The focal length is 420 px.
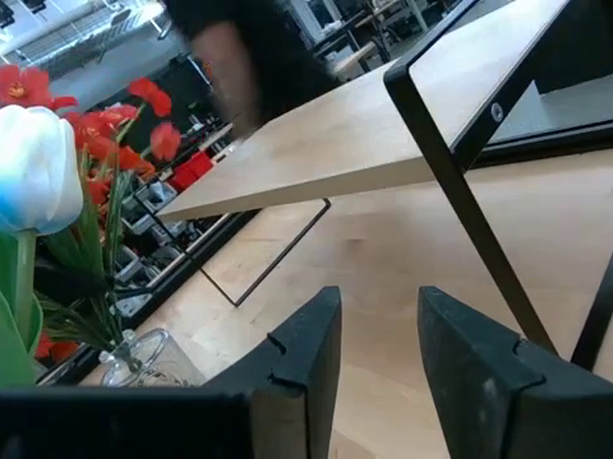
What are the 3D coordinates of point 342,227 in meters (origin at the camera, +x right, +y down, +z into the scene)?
(0.047, -0.002, 0.526)

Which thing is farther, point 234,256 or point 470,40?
point 234,256

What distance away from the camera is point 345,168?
19.5 cm

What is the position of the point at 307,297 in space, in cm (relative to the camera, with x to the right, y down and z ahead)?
(0.2, 7.2, 43.9)

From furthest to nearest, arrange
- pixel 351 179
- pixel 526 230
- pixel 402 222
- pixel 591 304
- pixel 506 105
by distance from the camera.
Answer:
pixel 402 222 > pixel 526 230 > pixel 591 304 > pixel 351 179 > pixel 506 105

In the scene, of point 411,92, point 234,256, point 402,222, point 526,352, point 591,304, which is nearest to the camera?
point 526,352

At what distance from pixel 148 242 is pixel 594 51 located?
2629 mm

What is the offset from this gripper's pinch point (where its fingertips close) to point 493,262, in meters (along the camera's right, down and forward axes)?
(0.057, -0.006, 0.053)

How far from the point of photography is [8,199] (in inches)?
5.67

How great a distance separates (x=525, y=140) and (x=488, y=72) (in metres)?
0.24

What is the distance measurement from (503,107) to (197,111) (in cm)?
490.7

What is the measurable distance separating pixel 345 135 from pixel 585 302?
0.17m

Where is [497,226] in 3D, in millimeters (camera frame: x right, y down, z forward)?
(161, -3, 336)

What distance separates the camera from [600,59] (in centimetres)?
211.5

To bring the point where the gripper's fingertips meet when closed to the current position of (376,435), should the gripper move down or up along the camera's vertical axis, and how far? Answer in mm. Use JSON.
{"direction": "down", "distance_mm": 107}

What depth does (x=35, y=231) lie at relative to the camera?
155 mm

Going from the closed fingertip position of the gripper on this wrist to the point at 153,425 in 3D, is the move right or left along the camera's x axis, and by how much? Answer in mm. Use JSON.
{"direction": "left", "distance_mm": 32}

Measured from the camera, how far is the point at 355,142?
224 mm

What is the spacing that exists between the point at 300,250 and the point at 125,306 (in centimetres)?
36.9

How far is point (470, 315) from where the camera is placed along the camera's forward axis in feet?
0.27

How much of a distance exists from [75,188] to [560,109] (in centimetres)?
258.5

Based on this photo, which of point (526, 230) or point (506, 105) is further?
point (526, 230)

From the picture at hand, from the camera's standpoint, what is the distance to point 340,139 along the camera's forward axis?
0.25m

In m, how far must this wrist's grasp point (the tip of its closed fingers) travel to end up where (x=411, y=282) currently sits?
0.25

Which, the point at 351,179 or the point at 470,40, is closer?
the point at 351,179

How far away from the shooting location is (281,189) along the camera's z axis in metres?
0.24

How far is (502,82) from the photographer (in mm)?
164
